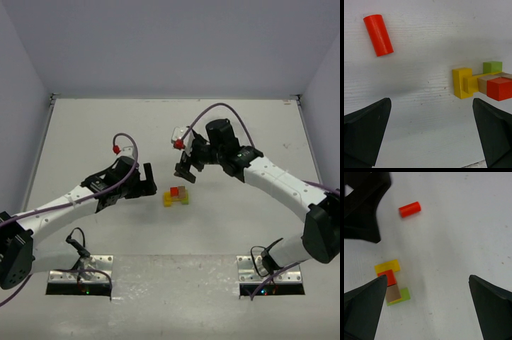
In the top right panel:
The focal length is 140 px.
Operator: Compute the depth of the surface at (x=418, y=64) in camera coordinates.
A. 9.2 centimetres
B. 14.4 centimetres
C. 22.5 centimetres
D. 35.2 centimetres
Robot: C. 22.5 centimetres
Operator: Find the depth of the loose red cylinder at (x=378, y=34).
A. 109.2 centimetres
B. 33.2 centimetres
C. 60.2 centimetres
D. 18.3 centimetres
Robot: D. 18.3 centimetres
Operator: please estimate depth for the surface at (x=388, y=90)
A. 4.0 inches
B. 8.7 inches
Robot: B. 8.7 inches
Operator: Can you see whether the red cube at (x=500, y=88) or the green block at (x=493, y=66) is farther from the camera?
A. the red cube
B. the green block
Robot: B. the green block
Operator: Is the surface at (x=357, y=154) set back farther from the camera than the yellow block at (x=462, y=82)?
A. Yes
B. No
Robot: B. No
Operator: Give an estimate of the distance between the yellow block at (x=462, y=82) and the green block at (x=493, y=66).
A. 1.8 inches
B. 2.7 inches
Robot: B. 2.7 inches
